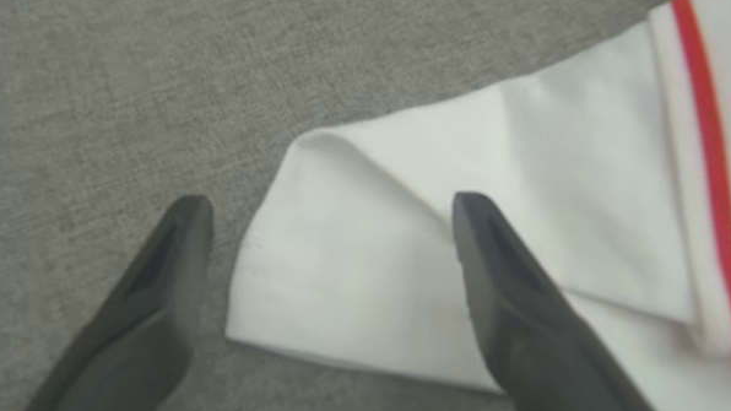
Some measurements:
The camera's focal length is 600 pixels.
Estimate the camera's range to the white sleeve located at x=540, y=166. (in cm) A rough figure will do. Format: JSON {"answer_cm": 12}
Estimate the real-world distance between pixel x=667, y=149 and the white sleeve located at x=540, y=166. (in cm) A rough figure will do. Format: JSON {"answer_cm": 2}
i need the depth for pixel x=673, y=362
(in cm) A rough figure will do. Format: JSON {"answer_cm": 11}
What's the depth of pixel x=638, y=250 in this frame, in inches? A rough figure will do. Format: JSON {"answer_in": 4}
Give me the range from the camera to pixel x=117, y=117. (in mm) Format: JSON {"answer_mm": 125}
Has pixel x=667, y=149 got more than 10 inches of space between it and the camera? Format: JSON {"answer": false}
